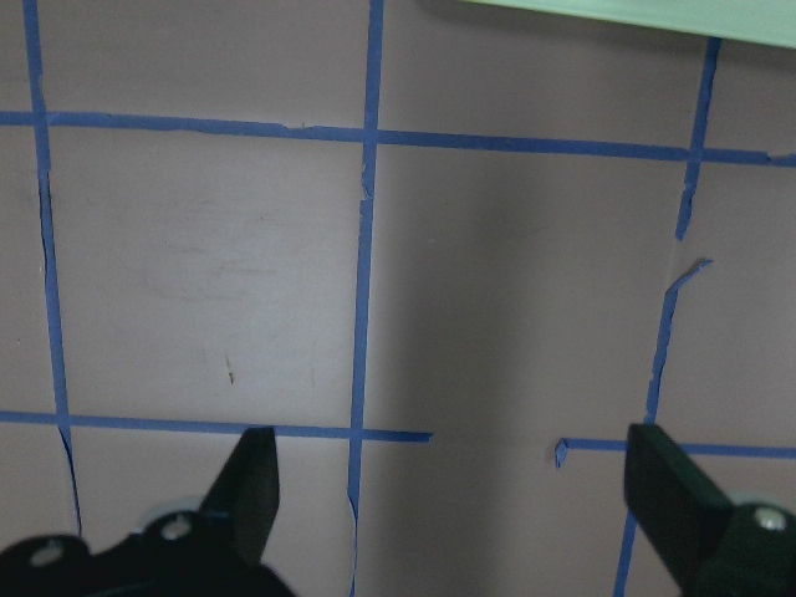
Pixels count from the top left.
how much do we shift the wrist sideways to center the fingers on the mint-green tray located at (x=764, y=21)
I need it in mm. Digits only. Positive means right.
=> +225
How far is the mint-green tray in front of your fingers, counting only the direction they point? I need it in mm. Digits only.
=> 282
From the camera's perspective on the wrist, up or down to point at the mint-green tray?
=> up
